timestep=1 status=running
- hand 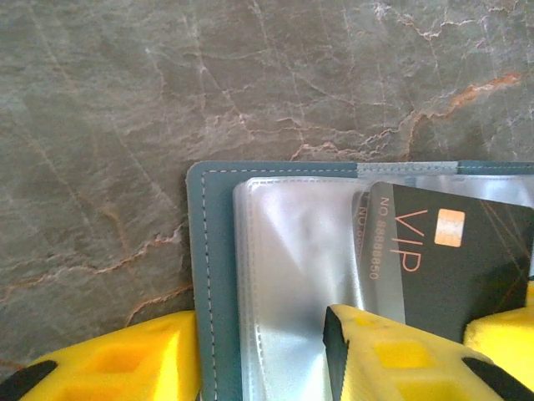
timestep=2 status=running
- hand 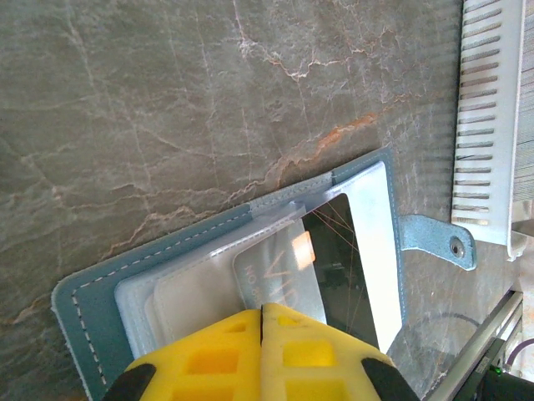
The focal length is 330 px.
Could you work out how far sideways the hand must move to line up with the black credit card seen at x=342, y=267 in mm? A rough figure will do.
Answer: 32 millimetres right.
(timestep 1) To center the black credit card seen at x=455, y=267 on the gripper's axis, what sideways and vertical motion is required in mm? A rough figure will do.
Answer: 59 millimetres right / 8 millimetres up.
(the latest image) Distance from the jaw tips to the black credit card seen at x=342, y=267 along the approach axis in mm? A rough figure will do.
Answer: 43 millimetres.
